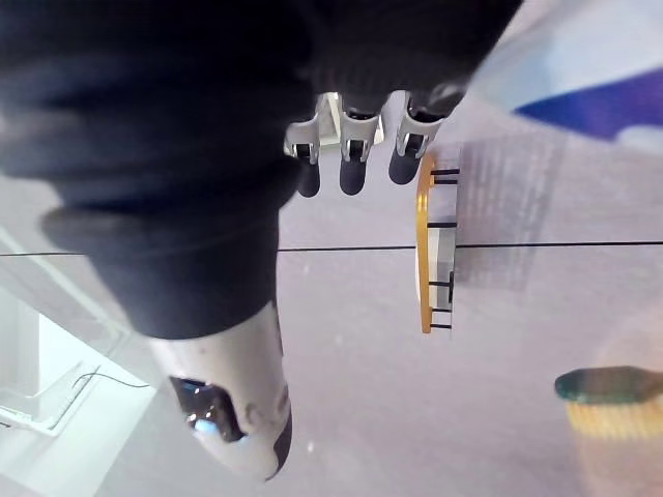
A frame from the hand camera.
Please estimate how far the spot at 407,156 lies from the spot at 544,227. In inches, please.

Looks like 15.1 inches.

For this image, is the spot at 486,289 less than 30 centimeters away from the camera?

no

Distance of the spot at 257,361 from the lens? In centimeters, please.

I'd say 7.0 centimeters.

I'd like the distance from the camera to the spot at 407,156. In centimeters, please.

Depth: 19.2 centimeters.

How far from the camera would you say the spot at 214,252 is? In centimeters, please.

Its depth is about 5.6 centimeters.

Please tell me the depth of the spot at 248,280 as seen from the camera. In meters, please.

Around 0.061 meters.

